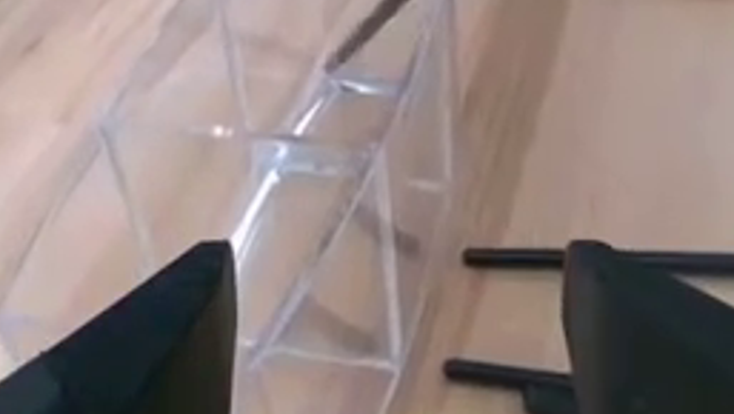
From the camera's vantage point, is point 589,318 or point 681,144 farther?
point 681,144

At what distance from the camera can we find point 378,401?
9.34 inches

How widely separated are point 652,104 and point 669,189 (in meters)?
0.04

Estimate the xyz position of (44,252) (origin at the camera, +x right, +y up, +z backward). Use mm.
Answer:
(-100, -14, -285)

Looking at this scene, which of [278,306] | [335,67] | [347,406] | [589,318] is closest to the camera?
[589,318]

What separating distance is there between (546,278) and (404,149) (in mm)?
69

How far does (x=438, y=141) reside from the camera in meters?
0.31

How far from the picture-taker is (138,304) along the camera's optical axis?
0.289 feet

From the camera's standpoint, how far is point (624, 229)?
10.73 inches

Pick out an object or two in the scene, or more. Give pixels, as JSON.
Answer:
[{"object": "clear plastic container", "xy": [315, 178]}]

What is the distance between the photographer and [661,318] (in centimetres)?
8.4

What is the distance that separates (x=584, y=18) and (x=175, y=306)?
29.4cm

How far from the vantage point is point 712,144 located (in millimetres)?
296

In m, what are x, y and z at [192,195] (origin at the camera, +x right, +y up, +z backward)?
(-0.056, 0.004, -0.296)

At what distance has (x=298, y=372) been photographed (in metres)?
0.24

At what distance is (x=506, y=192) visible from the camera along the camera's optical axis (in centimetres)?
28.7

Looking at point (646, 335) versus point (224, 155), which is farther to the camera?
point (224, 155)

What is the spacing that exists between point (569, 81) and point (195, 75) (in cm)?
13.7
